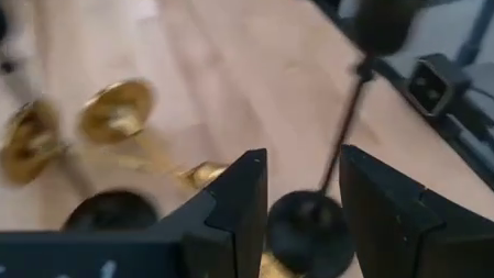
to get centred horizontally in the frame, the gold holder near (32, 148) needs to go right.
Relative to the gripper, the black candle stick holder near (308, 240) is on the right.
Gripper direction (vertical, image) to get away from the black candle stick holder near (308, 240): up.
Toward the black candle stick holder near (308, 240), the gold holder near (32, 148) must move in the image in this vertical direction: down.
